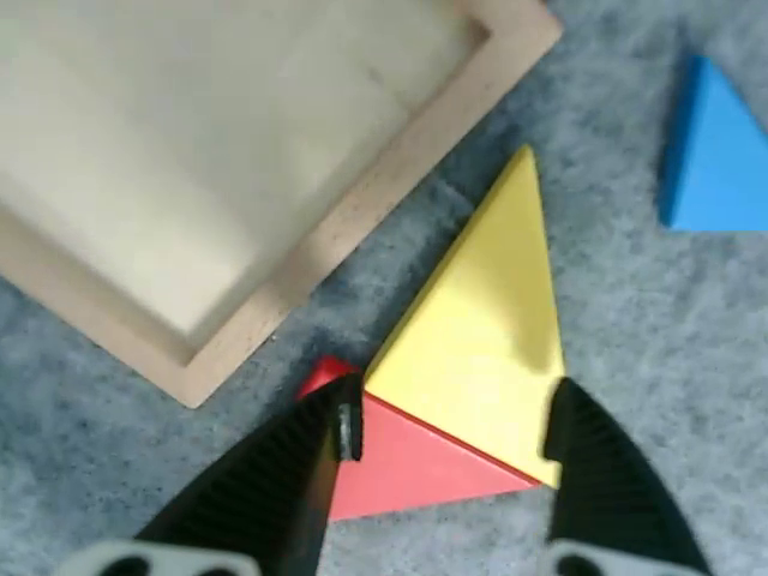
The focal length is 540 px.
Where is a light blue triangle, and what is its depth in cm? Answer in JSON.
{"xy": [715, 171], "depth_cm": 11.0}
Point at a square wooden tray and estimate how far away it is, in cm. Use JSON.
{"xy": [180, 357], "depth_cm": 13.3}
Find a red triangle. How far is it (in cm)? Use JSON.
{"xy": [412, 467], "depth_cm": 14.2}
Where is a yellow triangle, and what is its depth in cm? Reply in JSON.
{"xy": [471, 363], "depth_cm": 12.9}
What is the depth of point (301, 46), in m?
0.11
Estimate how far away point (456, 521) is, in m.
0.16
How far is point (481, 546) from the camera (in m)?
0.16
